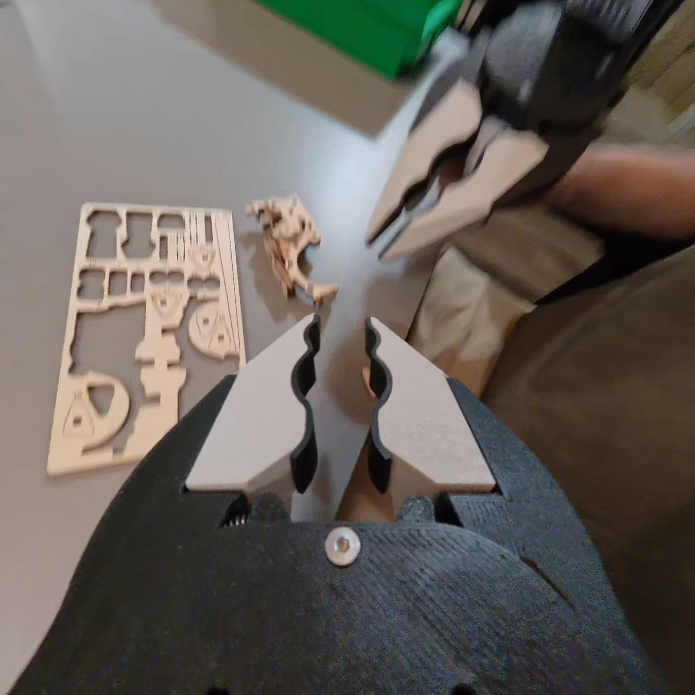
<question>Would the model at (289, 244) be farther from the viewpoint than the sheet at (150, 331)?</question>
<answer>yes</answer>
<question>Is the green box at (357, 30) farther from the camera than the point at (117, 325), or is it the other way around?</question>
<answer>the green box at (357, 30)</answer>
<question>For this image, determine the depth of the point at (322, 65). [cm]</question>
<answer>33.7 centimeters</answer>
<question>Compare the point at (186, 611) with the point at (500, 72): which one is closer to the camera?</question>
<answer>the point at (186, 611)</answer>
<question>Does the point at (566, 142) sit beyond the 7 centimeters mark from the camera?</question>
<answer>yes</answer>
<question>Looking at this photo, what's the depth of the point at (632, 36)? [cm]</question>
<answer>14.7 centimeters</answer>
